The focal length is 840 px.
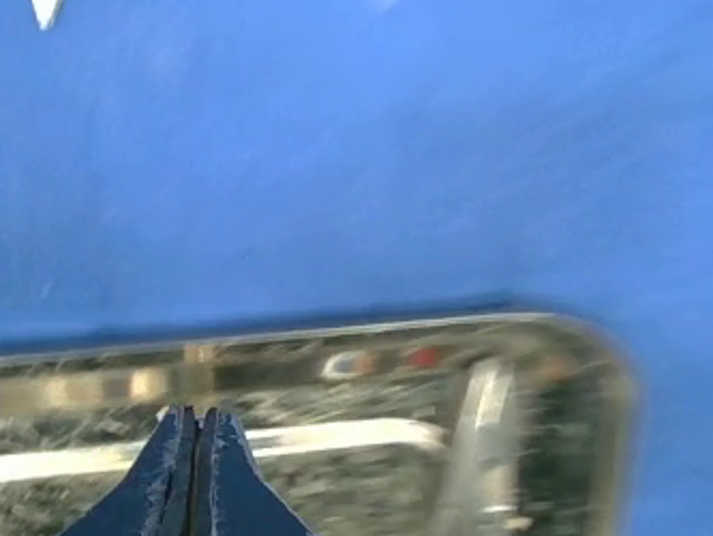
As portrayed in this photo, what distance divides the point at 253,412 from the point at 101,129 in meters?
0.08

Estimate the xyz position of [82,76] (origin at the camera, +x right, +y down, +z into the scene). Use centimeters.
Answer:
(-5.7, -4.0, 16.9)

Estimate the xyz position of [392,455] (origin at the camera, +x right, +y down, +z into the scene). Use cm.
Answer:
(0.9, 5.0, 22.4)

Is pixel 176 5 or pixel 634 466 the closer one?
pixel 176 5

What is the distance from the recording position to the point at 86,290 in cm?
18.6

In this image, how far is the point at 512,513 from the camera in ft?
0.78

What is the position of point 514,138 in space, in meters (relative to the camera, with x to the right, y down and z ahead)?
(0.035, -0.029, 0.192)

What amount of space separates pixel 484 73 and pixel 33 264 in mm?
108

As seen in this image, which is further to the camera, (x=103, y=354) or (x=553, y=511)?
(x=553, y=511)

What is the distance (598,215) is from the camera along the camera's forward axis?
20.4cm

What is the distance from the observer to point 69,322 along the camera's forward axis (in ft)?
0.62

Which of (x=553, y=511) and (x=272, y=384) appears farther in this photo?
(x=553, y=511)

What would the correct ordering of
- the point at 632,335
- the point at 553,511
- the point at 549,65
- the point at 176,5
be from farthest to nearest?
1. the point at 553,511
2. the point at 632,335
3. the point at 549,65
4. the point at 176,5

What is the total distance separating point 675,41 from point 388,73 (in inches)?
2.51

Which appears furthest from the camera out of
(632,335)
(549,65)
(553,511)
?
(553,511)

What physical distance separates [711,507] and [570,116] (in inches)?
4.98

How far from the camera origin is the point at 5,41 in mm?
163

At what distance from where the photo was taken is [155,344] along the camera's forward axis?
0.637 feet

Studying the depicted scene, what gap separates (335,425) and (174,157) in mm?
83

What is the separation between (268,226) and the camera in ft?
0.62

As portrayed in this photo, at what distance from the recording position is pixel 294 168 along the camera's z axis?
0.606 feet

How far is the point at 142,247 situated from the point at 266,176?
3.2 centimetres

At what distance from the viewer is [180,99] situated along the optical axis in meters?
0.17
